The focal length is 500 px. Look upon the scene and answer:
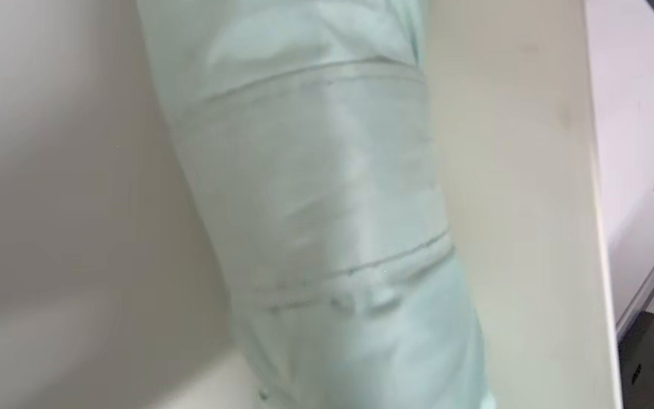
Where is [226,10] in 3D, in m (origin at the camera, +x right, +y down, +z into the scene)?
(-0.014, -0.026, 0.070)

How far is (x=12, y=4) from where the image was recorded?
0.302 feet

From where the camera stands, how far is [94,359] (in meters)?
0.115

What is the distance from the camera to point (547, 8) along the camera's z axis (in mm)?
86

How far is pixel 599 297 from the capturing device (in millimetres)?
101

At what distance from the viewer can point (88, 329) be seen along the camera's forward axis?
0.370ft

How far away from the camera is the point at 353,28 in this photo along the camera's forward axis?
0.073 m

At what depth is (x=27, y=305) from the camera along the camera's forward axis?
0.105m

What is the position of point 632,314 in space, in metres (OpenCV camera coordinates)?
(0.203, 0.068, 0.317)

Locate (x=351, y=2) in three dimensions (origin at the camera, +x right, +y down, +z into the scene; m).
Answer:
(0.004, -0.028, 0.073)

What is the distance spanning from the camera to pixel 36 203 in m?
0.101

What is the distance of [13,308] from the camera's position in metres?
0.104
